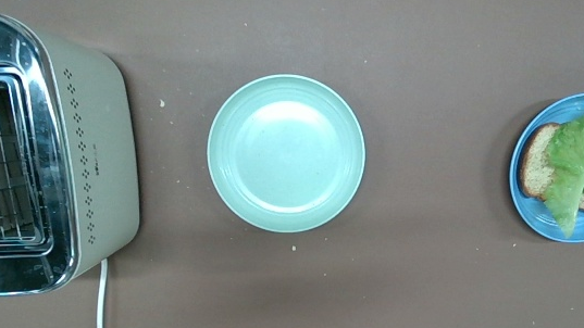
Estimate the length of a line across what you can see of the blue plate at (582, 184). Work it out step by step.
Real span ≈ 20.0 cm
Opposite edges: (582, 93), (582, 241)
Apparent span = 241 − 93 = 148 px
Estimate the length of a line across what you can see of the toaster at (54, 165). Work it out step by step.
Real span ≈ 23.5 cm
Opposite edges: (54, 35), (54, 288)
Apparent span = 288 − 35 = 253 px
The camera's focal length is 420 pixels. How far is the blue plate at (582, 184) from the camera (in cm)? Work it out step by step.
Depth = focal length × real span ÷ apparent span = 420 × 20.0 ÷ 148 = 56.8 cm
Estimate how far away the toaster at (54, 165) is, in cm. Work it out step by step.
Depth = focal length × real span ÷ apparent span = 420 × 23.5 ÷ 253 = 39.0 cm
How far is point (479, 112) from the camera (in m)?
0.556
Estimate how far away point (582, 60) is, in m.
0.548
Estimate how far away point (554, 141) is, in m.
0.544
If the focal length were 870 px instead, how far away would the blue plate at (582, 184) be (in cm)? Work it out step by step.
Depth = focal length × real span ÷ apparent span = 870 × 20.0 ÷ 148 = 117.6 cm
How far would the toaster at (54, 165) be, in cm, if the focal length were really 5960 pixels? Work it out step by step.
Depth = focal length × real span ÷ apparent span = 5960 × 23.5 ÷ 253 = 553.6 cm
